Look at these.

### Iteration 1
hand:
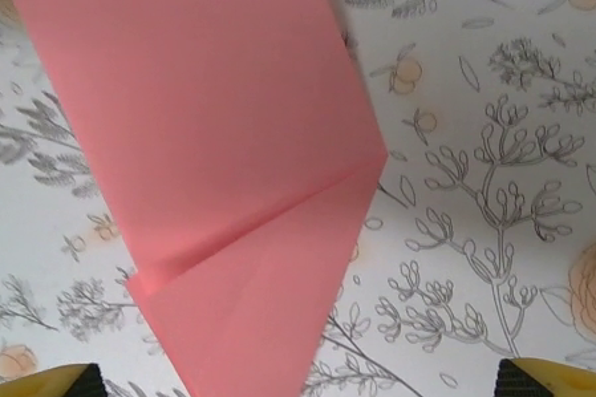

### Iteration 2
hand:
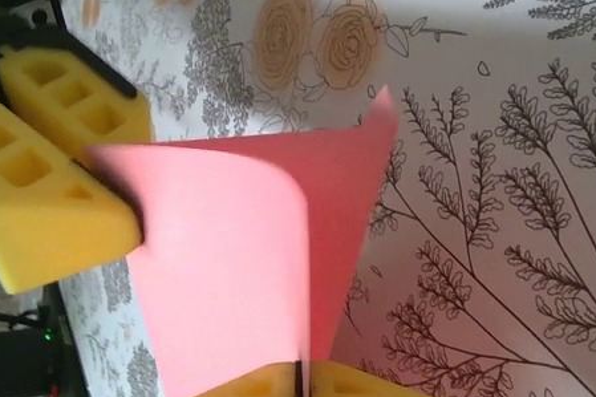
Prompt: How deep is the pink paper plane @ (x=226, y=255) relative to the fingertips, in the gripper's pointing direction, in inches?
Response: 1.1

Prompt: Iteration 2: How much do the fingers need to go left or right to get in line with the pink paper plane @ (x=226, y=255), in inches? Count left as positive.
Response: 0.6

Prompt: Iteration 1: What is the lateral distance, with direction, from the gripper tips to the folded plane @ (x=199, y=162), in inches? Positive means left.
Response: 1.3

